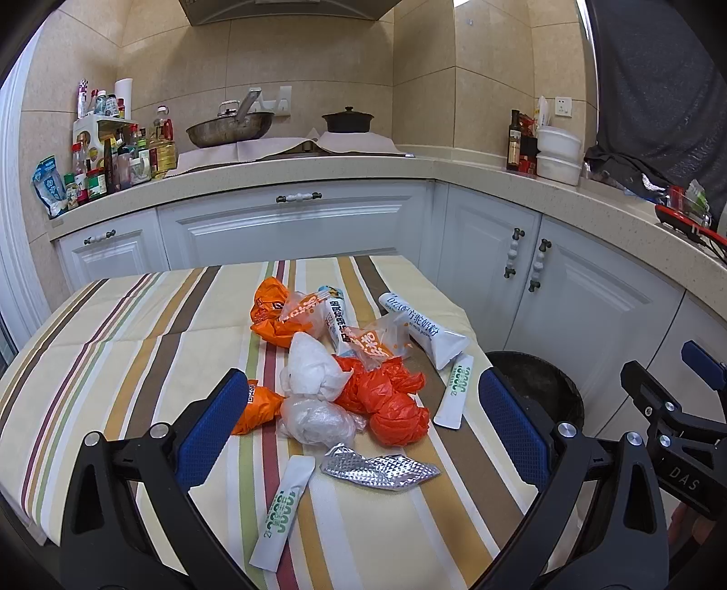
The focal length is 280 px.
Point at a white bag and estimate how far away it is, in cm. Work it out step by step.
Location: (311, 367)
Edge pixels: (287, 361), (348, 380)
Size in the image = sqrt((348 - 287)**2 + (380 - 361)**2) = 64 px
True size ~ 4.7 cm
Depth = focal length * true size / size in the image = 280 * 4.7 / 64 = 20.6 cm
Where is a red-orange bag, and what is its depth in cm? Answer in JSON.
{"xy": [388, 401], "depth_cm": 18.8}
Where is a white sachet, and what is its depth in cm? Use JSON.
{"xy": [283, 511], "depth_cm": 13.2}
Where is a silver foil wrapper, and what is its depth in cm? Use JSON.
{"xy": [379, 465], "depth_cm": 16.6}
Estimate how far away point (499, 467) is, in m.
0.169
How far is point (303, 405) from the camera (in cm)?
17.6
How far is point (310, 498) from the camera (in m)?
0.153
